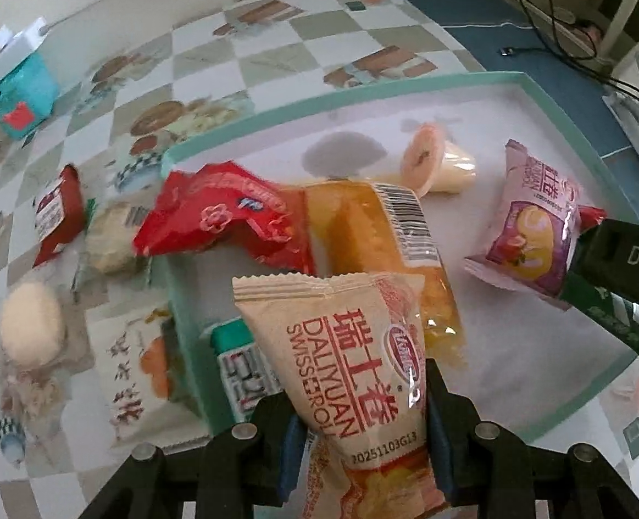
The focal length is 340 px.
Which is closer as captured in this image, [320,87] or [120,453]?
[120,453]

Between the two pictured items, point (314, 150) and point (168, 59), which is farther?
point (168, 59)

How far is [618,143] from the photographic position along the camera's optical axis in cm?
22.8

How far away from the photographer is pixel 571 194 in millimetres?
161

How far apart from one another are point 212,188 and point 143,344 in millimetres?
89

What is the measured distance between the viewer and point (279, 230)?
0.151m

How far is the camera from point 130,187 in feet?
0.743

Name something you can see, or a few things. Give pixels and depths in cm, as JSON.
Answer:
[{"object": "beige snack packet", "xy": [357, 377], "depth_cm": 8.9}]

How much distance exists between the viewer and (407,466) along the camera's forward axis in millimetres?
81

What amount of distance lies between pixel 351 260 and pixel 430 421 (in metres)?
0.078

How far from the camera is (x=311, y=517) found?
0.276ft

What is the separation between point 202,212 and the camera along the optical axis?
13.8cm

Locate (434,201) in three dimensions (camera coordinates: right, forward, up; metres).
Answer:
(0.071, 0.201, 0.037)

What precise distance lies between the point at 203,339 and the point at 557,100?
0.366 m

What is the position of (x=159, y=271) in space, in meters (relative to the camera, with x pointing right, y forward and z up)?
(-0.098, 0.189, -0.006)

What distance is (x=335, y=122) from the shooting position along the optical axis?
0.227 meters

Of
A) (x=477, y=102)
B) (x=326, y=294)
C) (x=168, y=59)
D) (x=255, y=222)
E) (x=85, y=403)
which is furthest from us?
(x=168, y=59)

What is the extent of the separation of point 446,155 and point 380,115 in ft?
0.268
